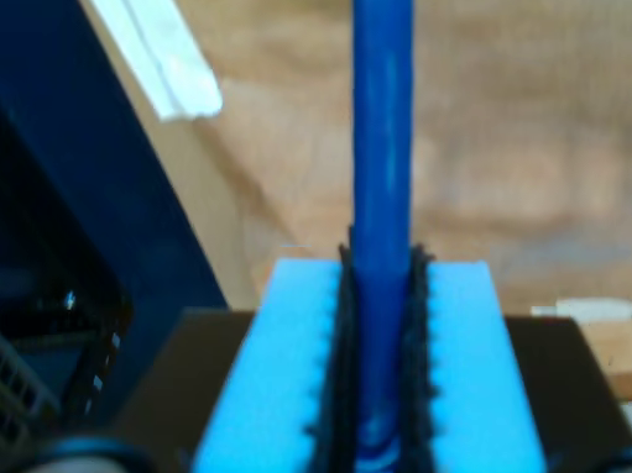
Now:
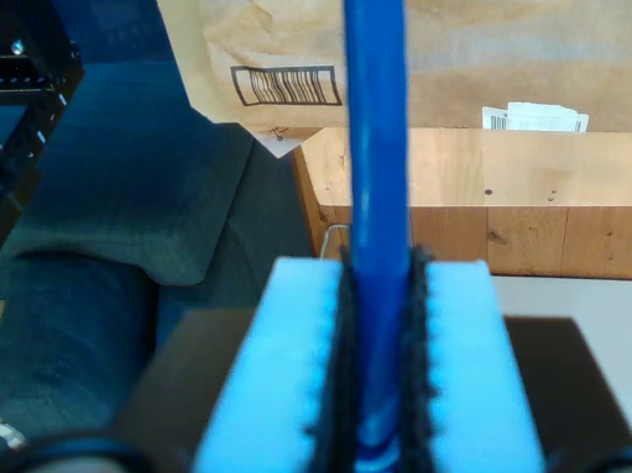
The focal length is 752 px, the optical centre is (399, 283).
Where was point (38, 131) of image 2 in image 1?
[95, 376]
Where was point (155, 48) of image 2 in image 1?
[202, 279]
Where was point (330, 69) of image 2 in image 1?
hidden
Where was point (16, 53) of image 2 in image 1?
[69, 306]
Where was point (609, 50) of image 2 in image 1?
out of view
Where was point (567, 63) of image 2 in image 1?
[612, 262]
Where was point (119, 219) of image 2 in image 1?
hidden
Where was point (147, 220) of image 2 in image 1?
hidden
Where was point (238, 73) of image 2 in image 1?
hidden
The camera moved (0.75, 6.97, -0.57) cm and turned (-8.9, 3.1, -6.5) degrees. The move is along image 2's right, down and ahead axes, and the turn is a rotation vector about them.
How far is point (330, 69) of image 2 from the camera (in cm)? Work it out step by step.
Same point in image 1: hidden, so can't triangulate
Depth ≈ 53.6 cm
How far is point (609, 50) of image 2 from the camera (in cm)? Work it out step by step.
Same point in image 1: out of view, so can't triangulate
Depth ≈ 49.5 cm
